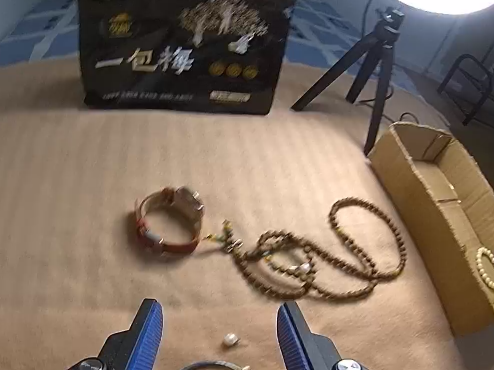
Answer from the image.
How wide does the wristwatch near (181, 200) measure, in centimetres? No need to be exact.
6 cm
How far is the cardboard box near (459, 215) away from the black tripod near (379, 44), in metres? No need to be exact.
0.26 m
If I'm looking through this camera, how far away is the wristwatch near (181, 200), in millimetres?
265 mm
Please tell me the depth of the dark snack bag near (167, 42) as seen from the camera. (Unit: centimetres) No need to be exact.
29 cm
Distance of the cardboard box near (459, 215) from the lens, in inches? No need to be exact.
14 in
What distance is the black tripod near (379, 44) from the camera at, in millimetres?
295 mm
